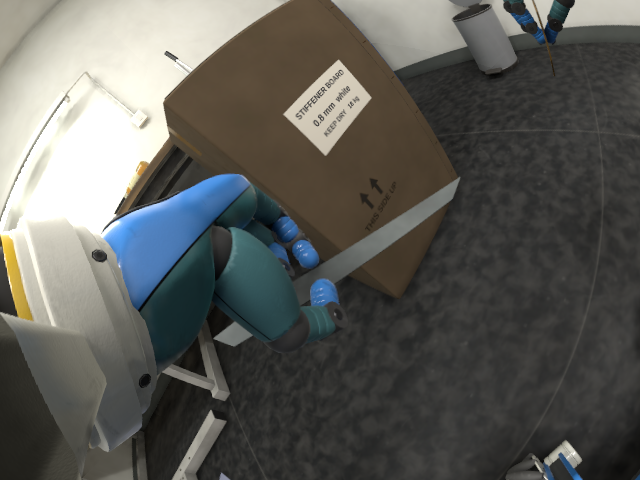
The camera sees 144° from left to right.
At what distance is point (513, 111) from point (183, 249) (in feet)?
3.846

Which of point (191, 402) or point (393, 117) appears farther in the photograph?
point (191, 402)

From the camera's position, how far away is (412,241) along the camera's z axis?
67.9cm

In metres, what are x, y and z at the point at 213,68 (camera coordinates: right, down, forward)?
(-0.187, -0.300, 0.348)

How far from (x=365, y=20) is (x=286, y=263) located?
2002 millimetres

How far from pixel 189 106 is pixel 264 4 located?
6.376ft

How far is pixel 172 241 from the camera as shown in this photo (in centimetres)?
6.2

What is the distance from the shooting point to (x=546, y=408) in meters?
0.272

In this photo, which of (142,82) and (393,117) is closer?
(393,117)

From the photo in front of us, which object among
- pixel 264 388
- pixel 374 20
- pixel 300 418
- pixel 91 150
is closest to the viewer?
pixel 300 418

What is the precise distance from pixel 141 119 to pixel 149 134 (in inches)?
4.52

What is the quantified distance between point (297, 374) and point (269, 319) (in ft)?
2.730

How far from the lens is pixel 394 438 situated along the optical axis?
1.503 feet

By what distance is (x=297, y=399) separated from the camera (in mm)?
726

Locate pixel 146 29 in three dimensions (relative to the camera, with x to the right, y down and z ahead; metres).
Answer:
(-1.180, -1.432, 1.010)

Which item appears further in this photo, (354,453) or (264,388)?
(264,388)

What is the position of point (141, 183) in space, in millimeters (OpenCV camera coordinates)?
(-515, -163, 597)

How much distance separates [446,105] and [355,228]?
40.04 inches

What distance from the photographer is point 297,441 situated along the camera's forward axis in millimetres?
616

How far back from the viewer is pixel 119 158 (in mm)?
1171

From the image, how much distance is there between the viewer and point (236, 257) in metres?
0.081

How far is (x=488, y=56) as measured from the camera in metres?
0.839

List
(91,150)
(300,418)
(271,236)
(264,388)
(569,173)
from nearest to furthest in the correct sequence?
1. (271,236)
2. (569,173)
3. (300,418)
4. (264,388)
5. (91,150)
